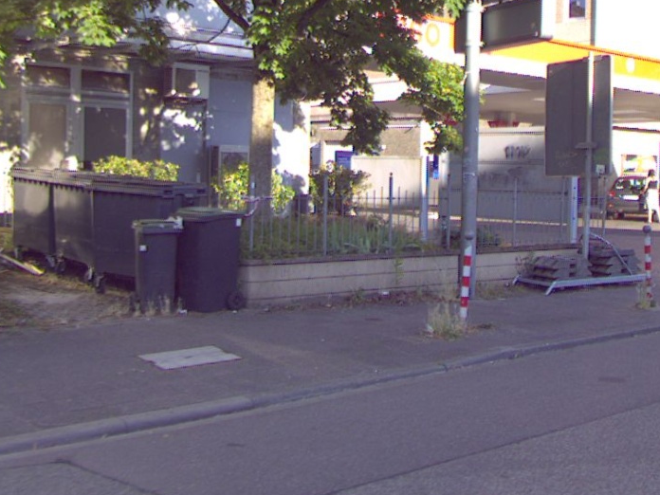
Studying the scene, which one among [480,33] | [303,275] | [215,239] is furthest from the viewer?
[480,33]

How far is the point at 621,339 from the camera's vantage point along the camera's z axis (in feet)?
30.8

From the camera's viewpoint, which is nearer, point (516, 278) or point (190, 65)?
point (516, 278)

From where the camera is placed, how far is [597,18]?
41834 mm

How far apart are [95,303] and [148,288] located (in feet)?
2.85

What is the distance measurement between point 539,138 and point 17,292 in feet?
26.9

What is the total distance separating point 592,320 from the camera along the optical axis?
10156mm

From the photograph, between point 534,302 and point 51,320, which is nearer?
point 51,320

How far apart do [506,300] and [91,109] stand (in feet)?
27.0

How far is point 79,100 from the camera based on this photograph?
15.7m

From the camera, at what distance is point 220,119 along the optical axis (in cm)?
1771

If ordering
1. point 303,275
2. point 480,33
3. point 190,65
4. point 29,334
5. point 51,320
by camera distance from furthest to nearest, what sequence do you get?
point 190,65, point 480,33, point 303,275, point 51,320, point 29,334

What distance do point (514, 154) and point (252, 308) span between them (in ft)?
21.5

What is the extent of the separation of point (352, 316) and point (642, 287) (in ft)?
16.8

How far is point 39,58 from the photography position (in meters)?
15.2

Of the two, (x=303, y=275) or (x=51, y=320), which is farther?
(x=303, y=275)

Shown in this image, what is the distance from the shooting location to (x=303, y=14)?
13.5 metres

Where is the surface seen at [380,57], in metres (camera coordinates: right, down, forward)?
(0.67, -2.43, 12.36)

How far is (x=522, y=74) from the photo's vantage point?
22639 mm

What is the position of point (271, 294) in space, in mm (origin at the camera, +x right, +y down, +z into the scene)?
(-637, 492, 10388)

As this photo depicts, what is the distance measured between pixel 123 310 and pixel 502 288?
196 inches

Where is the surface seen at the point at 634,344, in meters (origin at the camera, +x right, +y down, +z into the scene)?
(2.91, 0.89, 9.09)

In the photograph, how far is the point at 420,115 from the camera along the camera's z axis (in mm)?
14696
